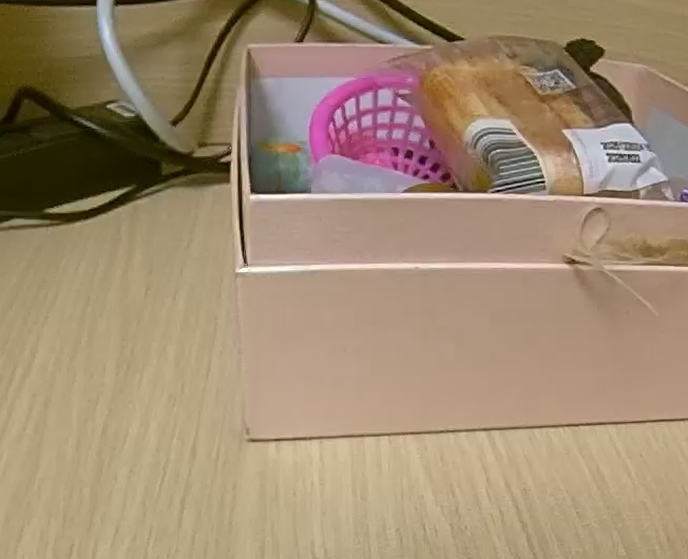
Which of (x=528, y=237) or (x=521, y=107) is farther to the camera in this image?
(x=521, y=107)

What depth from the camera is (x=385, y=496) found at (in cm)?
19.1

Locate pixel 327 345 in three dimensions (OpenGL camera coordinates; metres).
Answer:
(-0.004, -0.016, -0.196)

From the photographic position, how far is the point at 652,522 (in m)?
0.184

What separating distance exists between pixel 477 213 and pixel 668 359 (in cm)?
7.5

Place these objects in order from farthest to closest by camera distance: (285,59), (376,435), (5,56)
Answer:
(5,56), (285,59), (376,435)

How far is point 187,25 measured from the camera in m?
0.398

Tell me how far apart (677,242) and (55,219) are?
0.262 meters

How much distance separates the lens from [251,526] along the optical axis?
0.180 m

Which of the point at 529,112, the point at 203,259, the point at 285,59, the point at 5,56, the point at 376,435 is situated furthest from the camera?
the point at 5,56

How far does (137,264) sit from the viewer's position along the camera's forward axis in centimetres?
30.2

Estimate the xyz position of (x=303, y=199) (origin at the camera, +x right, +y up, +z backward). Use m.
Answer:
(-0.009, 0.018, -0.180)

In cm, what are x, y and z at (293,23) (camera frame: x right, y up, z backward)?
(-2.5, 13.6, -40.2)

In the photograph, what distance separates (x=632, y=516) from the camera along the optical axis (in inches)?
7.32

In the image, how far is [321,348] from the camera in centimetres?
19.6

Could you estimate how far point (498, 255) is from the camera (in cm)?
19.0

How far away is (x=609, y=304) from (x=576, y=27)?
0.262 metres

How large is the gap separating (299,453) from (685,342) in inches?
4.42

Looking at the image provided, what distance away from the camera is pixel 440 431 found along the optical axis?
21.4cm

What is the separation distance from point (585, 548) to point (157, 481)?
0.355 ft

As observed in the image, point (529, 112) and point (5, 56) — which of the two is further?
point (5, 56)

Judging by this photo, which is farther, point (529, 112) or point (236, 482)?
point (529, 112)

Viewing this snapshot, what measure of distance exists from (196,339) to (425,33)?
0.233m
